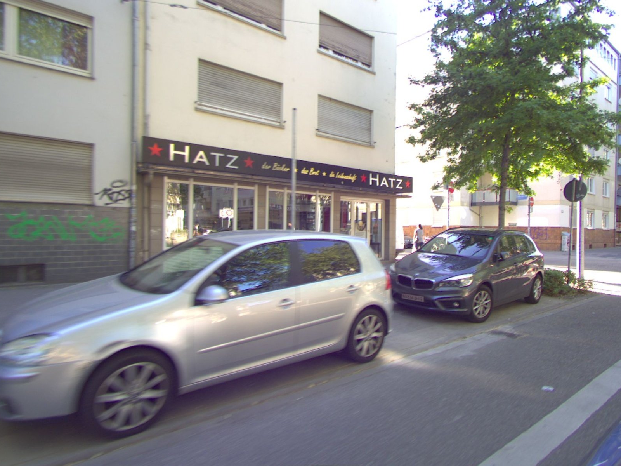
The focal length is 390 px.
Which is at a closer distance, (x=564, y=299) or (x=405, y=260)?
(x=405, y=260)

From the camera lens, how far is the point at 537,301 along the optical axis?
27.0ft

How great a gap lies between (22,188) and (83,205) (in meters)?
1.13

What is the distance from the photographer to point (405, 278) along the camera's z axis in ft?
22.4

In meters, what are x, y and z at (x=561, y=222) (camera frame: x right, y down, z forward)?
(17.59, -0.70, 26.34)

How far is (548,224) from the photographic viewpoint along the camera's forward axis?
26998 mm

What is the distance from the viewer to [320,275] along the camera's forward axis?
4952 mm

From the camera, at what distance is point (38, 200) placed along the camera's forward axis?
8.42 meters

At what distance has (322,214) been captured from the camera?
13652 millimetres

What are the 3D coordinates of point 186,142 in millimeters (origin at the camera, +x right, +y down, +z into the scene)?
(-3115, -2192, 9795)

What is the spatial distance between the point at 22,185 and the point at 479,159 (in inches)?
481

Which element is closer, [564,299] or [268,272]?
[268,272]

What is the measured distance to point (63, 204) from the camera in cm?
867

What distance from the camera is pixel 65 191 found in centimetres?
882

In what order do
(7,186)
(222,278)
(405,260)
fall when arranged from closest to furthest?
(222,278)
(405,260)
(7,186)

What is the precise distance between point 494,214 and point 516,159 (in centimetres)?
1986

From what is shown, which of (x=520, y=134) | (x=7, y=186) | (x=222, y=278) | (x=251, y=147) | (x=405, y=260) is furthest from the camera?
(x=251, y=147)

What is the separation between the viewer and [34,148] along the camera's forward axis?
845cm

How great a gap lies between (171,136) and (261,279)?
688 cm

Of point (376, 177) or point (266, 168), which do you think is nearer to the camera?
point (266, 168)

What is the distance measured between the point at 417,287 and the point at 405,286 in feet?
0.86

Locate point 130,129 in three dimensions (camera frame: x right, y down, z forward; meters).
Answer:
(-4.36, -2.41, 9.48)

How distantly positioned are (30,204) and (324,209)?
27.3 feet
